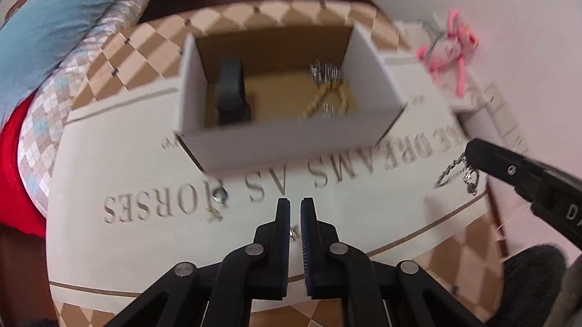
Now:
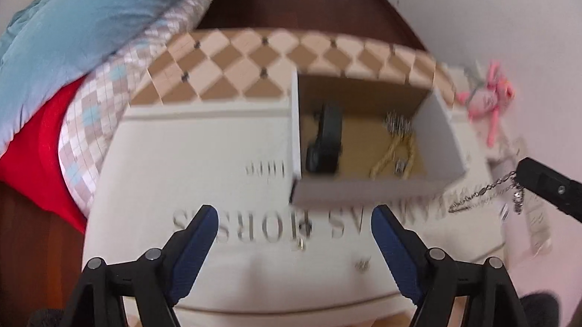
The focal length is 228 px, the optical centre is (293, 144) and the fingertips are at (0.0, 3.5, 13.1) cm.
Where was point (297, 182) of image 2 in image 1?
[180, 137]
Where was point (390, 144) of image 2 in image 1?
[315, 93]
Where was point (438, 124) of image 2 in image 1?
[365, 60]
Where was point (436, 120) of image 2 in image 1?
[362, 56]
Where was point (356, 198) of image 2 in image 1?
[272, 156]
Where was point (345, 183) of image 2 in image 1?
[242, 132]
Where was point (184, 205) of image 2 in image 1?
[112, 191]
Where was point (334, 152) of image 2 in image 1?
[236, 106]
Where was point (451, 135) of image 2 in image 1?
[380, 68]
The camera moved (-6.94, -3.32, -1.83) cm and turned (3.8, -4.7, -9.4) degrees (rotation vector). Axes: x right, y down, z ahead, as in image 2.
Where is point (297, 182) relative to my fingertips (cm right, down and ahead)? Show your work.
Same point in image 1: (180, 137)
Lens distortion: too large to triangulate
Depth ≈ 17.3 cm
Right of the camera = (x - centre x) × depth / focal length = (297 - 293) × 17.3 / 228 = 0.3 cm
Down from the camera = (y - centre y) × depth / focal length = (182 - 144) × 17.3 / 228 = 2.9 cm
Offset = (right, down, depth) - fingertips = (0.3, 2.9, 17.3) - (0.0, 3.5, 13.1) = (0.3, -0.6, 4.2) cm
Between the fingers? no
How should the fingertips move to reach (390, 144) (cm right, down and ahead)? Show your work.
Same point in image 1: (315, 93)
Lens distortion: too large to triangulate
Depth ≈ 27.3 cm
Right of the camera ≈ 12.5 cm
Down from the camera ≈ -0.1 cm
Offset = (right, down, depth) - fingertips = (12.5, -0.1, 27.3) - (0.0, 3.5, 13.1) = (12.5, -3.6, 14.2) cm
Between the fingers? no
